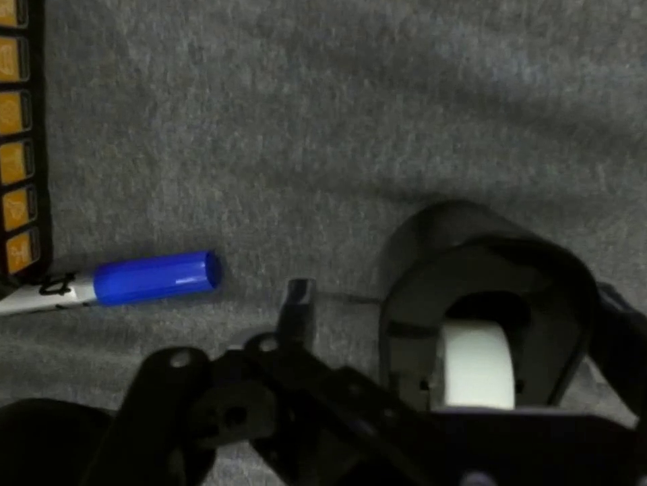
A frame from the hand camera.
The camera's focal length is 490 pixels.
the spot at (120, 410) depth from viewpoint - 0.095 m
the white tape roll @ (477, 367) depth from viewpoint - 0.145 m
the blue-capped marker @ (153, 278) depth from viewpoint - 0.207 m
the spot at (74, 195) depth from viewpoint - 0.210 m
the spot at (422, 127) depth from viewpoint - 0.189 m
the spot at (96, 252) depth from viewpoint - 0.219 m
